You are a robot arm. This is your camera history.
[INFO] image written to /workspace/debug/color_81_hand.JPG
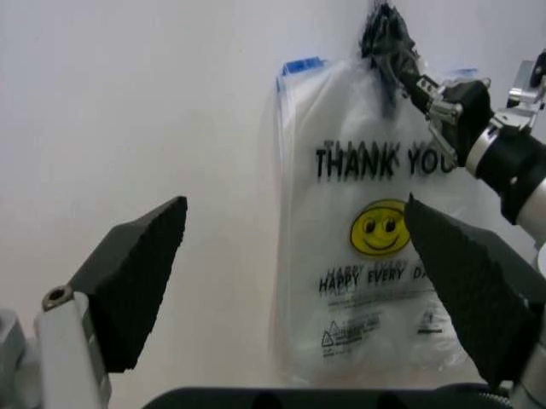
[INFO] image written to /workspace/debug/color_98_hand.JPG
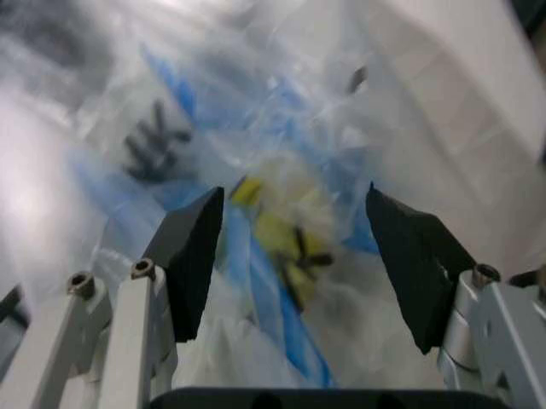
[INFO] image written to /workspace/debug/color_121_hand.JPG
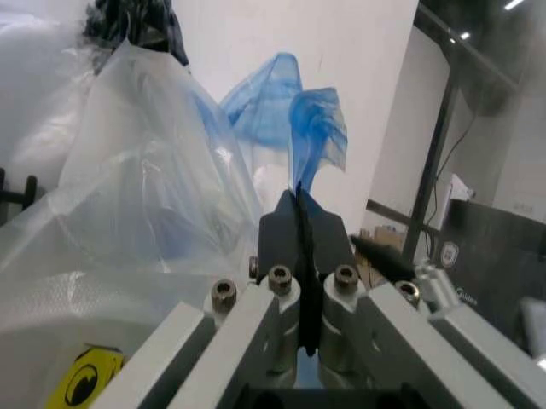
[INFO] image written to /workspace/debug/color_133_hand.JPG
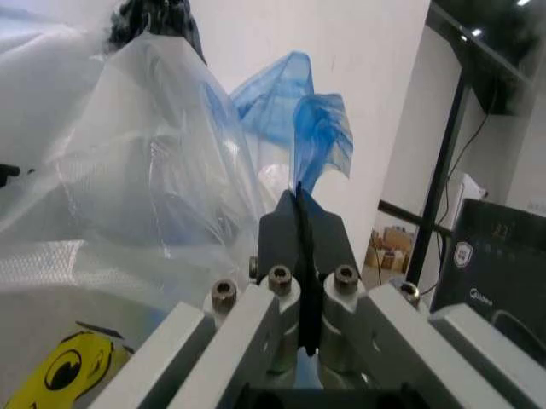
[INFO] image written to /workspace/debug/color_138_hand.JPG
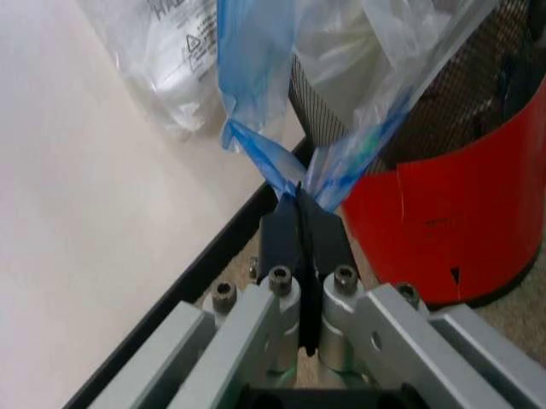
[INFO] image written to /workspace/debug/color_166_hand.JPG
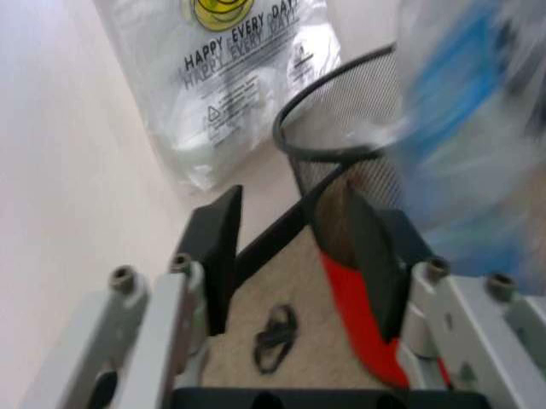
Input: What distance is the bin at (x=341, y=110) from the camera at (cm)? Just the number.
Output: 38.9
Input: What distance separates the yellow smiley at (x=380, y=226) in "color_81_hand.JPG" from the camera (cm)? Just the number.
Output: 43.9
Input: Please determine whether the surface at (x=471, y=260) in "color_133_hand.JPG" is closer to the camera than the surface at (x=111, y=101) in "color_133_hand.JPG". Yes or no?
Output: No.
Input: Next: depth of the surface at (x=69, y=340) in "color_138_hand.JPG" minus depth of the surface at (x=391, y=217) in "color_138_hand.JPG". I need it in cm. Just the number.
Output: 18.1
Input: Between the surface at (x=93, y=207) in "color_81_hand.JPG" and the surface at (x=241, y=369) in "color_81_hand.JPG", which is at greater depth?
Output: surface at (x=241, y=369) in "color_81_hand.JPG"
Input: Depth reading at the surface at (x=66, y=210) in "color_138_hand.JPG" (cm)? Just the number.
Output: 39.1
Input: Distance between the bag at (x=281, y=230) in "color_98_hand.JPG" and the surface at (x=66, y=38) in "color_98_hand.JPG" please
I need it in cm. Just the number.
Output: 16.0
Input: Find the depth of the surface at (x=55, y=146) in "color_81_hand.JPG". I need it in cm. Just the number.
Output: 37.3
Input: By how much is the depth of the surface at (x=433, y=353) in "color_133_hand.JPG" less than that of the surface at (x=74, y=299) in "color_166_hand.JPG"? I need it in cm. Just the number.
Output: 36.8
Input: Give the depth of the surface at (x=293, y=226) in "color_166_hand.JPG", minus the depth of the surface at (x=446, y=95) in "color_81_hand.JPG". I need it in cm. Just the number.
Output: 29.9
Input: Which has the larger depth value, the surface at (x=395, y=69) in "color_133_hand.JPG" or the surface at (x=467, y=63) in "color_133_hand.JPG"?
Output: surface at (x=467, y=63) in "color_133_hand.JPG"
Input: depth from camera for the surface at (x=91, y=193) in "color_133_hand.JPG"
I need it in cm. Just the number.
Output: 21.7
